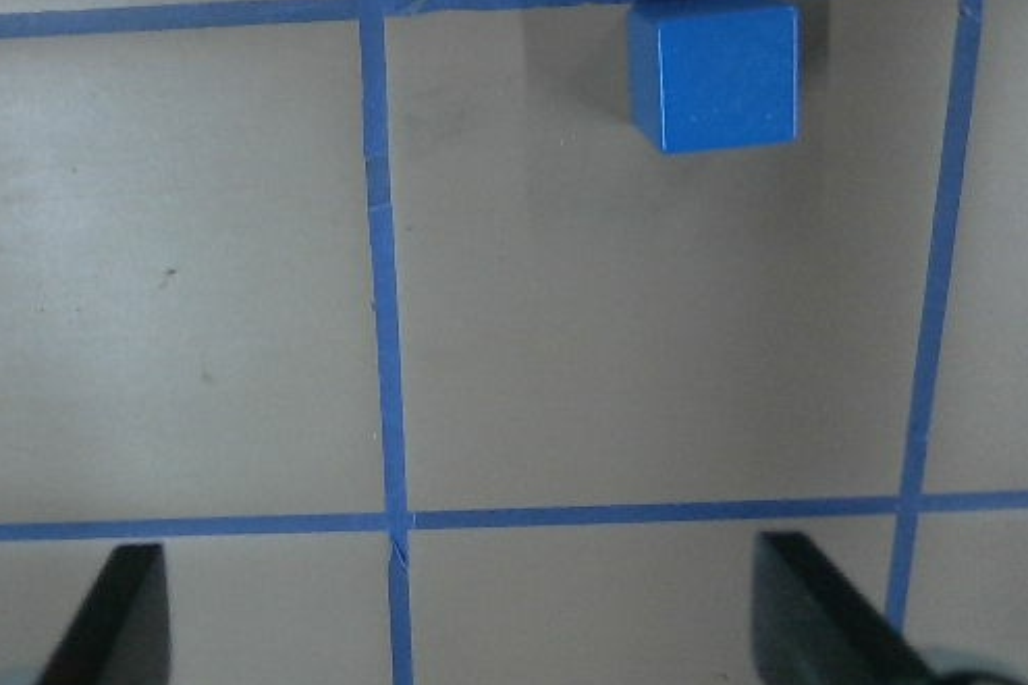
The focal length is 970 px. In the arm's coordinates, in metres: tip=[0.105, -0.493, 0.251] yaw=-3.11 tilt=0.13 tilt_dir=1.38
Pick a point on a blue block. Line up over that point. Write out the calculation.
Blue block: at (717, 61)
Spot straight below the gripper: (430, 211)
Error right in the picture ~ 0.101 m
Error up in the picture ~ 0.066 m
Picture right, in the arm's axes = (cos(yaw), sin(yaw)) = (cos(-3.11), sin(-3.11)) = (-1.000, -0.032)
Picture up, in the arm's axes = (-sin(yaw), cos(yaw)) = (0.032, -1.000)
Move = error right * picture right + error up * picture up = 0.101 * (-1.000, -0.032) + 0.066 * (0.032, -1.000) = (-0.099, -0.069) m
New position = tip + move = (0.105, -0.493) + (-0.099, -0.069) = (0.006, -0.562) m
Distance to move = sqrt((-0.099)**2 + (-0.069)**2) = 0.121 m
Lined up to begin with (within 0.02 m)? 0.121 >= 0.02, so no
